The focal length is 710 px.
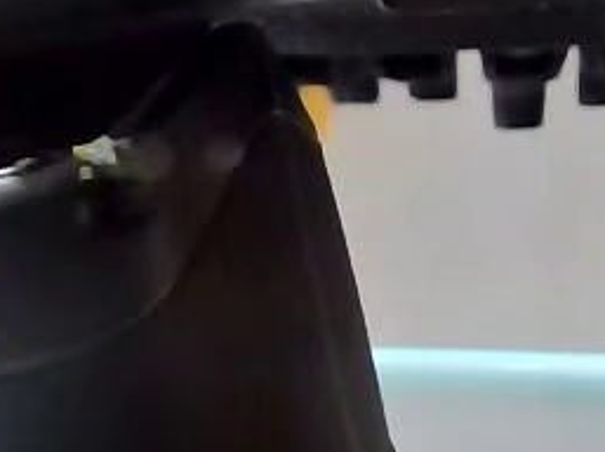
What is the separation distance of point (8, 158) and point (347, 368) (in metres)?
0.04

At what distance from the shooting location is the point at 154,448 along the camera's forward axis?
2.70 inches

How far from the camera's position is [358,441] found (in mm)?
91

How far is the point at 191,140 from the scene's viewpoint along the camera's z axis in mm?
68

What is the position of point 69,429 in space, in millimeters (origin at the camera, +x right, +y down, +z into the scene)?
(-19, 17, 66)

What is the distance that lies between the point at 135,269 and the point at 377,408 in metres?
0.05

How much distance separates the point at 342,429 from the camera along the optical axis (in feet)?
0.29

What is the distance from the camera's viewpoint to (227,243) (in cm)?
7.1

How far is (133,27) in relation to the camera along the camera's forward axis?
2.79 inches

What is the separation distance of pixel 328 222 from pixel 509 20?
32 mm

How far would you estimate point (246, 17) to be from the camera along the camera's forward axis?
0.08 meters

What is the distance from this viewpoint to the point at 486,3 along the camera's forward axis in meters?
0.07

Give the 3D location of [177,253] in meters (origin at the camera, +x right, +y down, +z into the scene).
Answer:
(-0.011, 0.002, 0.066)

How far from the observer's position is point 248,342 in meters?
0.07

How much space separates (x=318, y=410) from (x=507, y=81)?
4.8 centimetres

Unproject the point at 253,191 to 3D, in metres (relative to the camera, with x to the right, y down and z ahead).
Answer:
(-0.005, -0.003, 0.074)
